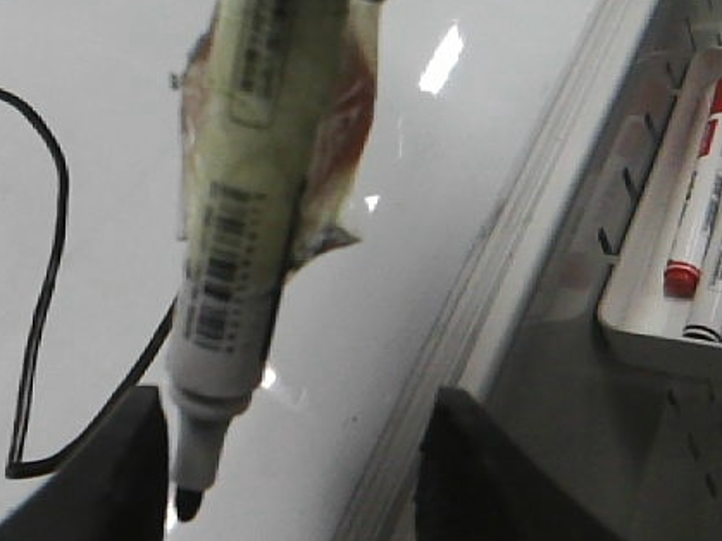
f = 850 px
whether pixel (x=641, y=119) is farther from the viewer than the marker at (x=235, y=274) Yep.
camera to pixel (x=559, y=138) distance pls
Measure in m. 0.270 m or so.
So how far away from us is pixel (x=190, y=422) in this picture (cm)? The camera is 13.1 cm from pixel (x=190, y=422).
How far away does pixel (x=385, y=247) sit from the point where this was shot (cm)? About 22.7 cm.
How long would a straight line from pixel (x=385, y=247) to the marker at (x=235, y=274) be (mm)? I get 109 mm.
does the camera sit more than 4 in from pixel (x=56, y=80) Yep.
